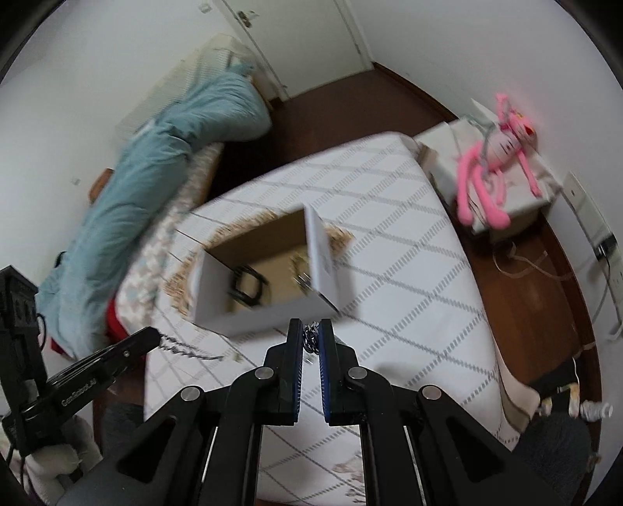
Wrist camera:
<question>How far is pixel <176, 160> from me, looking through this camera (millimetres)?</question>
<answer>615</answer>
<question>For this image, determine the depth of pixel <484, 133>. Measure in millimetres.</question>
<answer>541</answer>
<question>closer to camera: pixel <210, 101> or pixel <236, 320>?</question>
<answer>pixel <236, 320></answer>
<question>Could you estimate how far pixel <426, 339> is from the camera (millimetres)?</question>
<answer>223</answer>
